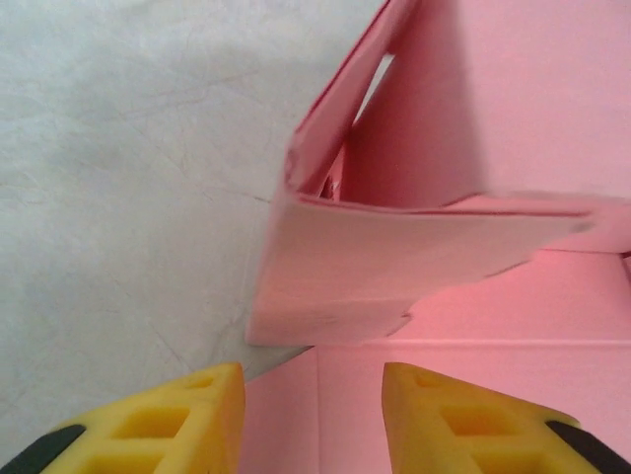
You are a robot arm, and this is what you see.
Operator: What's the camera depth reading for point (414, 112)? I need it in centimetres.
Robot: 6.2
Operator: Point (304, 285) is how far from the camera? I need it in centimetres.
Robot: 7.6
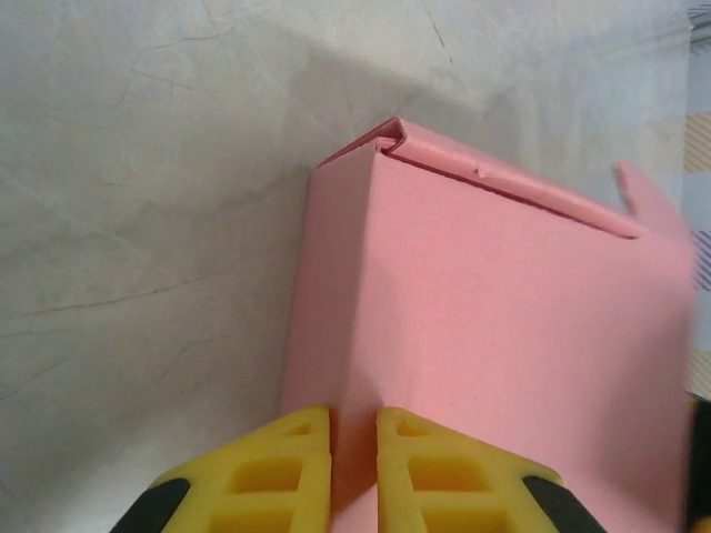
Operator: What's the camera depth reading for point (660, 234)? I need it in centimetres.
Robot: 15.7
Operator: Point (110, 106) is how far from the camera? I need it in centimetres.
Robot: 8.8
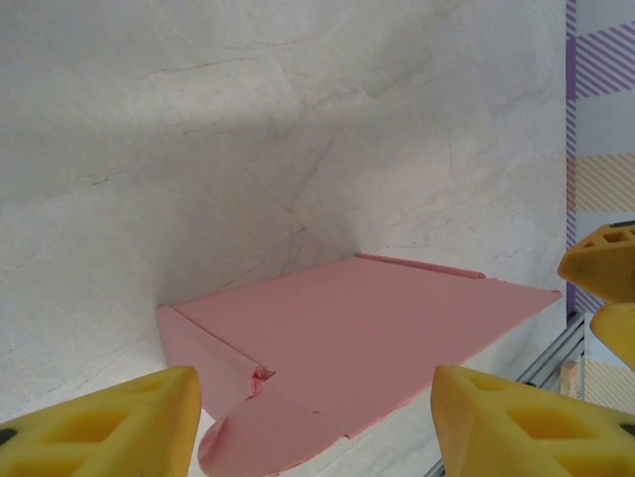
Operator: What's the camera depth reading for point (605, 240)? I need it in centimetres.
Robot: 20.7
Operator: Point (297, 329) is how far from the camera? I need it in centimetres.
Robot: 17.3
